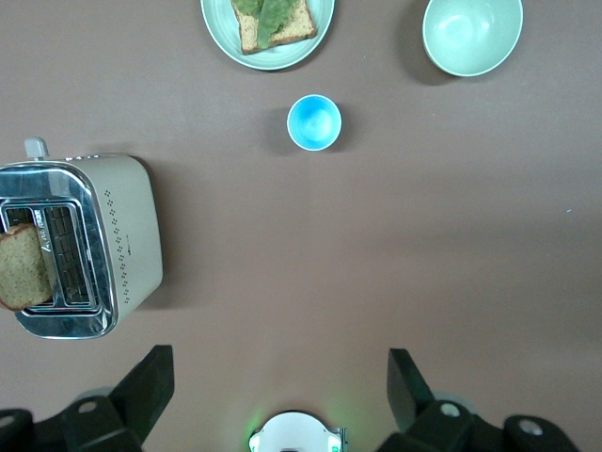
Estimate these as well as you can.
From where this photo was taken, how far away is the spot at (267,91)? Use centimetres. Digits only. 58.9
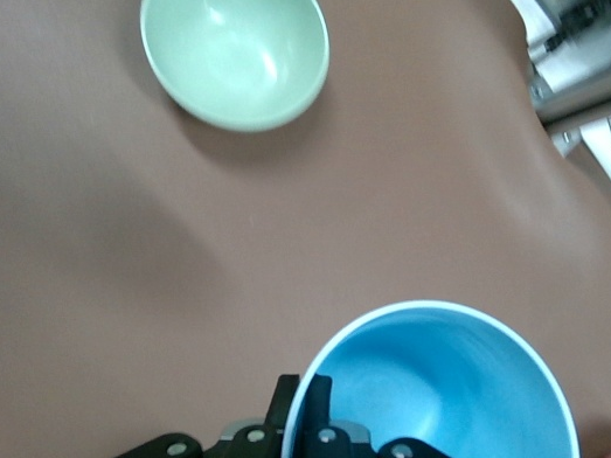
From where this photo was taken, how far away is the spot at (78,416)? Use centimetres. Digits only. 33.8
